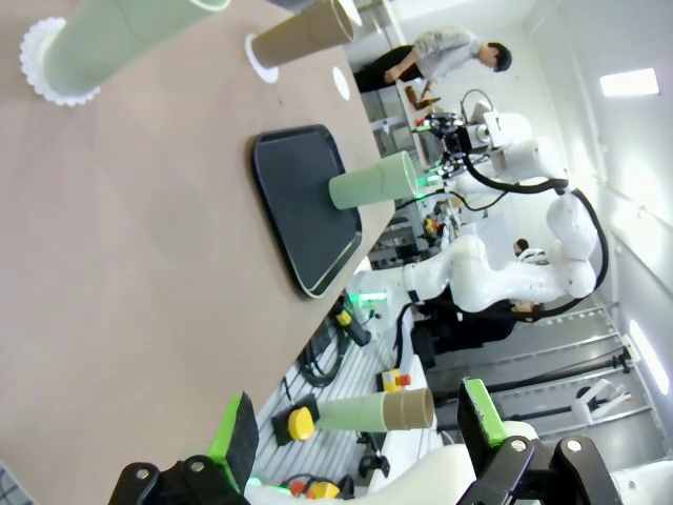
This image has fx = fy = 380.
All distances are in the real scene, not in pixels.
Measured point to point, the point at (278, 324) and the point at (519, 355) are 4.0 m apart.
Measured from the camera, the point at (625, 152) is 2.8 m away.
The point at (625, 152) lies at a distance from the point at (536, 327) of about 2.2 m.
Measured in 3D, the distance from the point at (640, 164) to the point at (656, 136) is 0.4 m.
